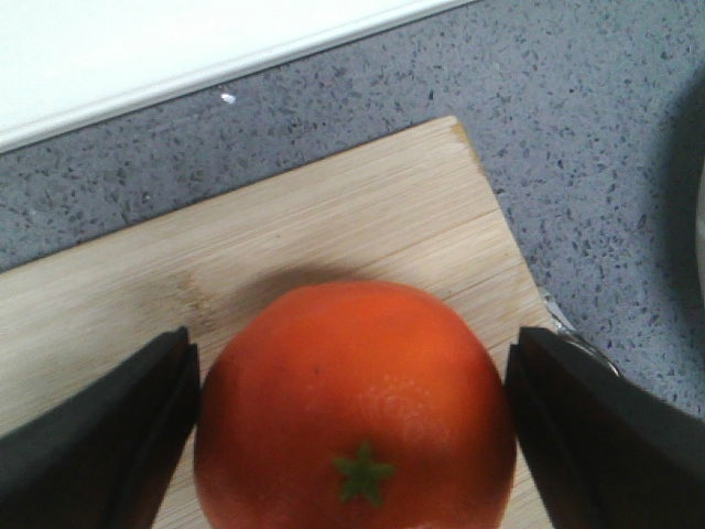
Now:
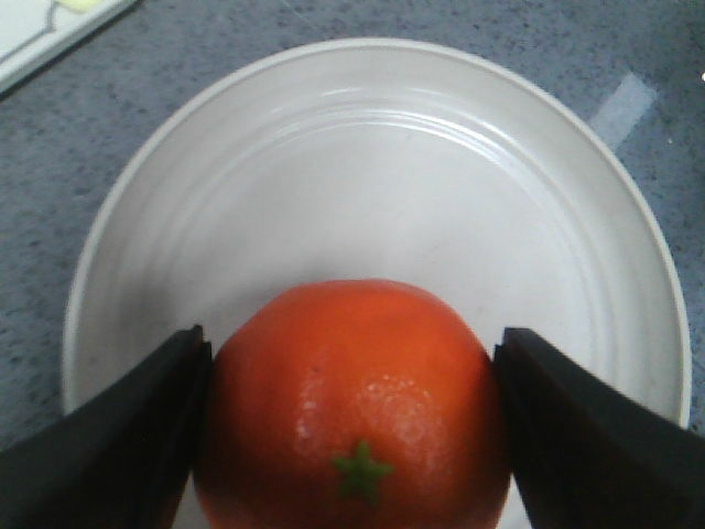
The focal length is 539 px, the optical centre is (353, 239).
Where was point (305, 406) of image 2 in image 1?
moved
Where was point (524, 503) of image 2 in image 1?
on the gripper
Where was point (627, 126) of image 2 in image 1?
out of view
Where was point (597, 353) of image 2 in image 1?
out of view
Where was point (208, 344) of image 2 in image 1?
on the gripper
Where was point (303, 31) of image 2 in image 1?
out of view
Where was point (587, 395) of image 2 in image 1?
on the gripper
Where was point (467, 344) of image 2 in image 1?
on the gripper
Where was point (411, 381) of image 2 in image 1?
moved
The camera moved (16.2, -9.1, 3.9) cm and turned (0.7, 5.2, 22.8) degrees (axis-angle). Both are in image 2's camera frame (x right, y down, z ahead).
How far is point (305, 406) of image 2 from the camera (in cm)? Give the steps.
In image 1: it moved, so can't triangulate
Depth by eye ≈ 9.0 cm
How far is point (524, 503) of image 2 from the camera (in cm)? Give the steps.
In image 1: it moves with the camera, so can't triangulate
Depth by eye ≈ 10.0 cm
